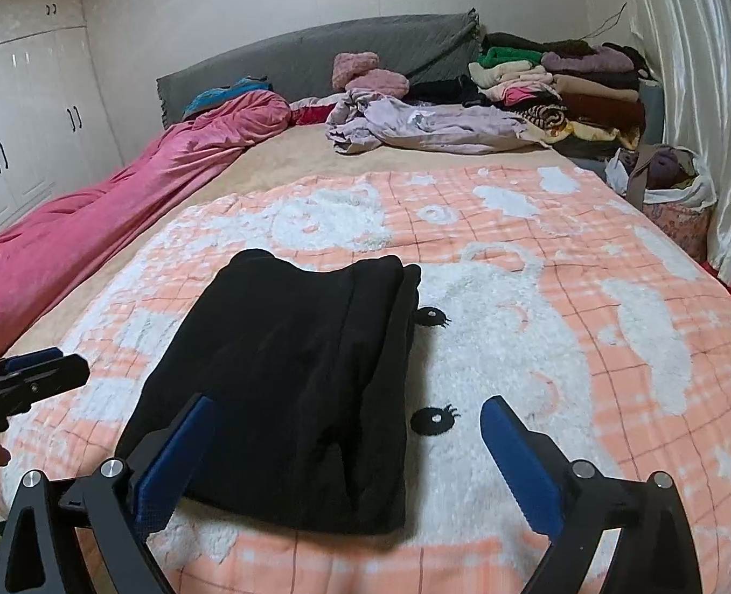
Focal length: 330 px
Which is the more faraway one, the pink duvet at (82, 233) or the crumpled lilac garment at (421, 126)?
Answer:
the crumpled lilac garment
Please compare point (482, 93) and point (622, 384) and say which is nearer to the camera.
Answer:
point (622, 384)
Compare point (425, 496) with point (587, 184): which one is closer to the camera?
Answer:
point (425, 496)
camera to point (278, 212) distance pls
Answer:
56.4 centimeters
